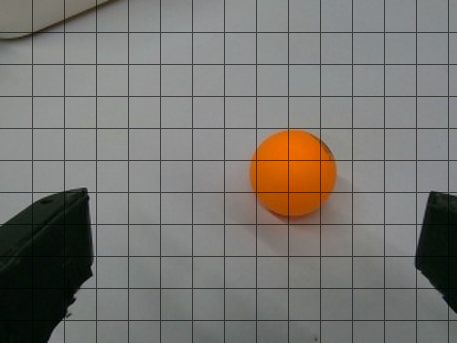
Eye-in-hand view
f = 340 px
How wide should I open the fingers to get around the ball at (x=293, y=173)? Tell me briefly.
Somewhere near 3.8 cm.
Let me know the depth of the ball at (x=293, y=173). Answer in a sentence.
The depth is 14.4 cm.
